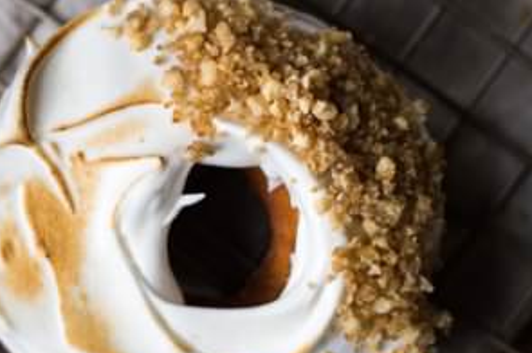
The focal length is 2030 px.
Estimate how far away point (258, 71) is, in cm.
33.2
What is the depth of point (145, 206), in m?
0.34
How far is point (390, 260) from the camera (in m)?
0.34
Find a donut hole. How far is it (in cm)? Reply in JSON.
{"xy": [233, 238], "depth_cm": 36.6}
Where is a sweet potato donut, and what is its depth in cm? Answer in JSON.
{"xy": [127, 199], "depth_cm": 33.5}
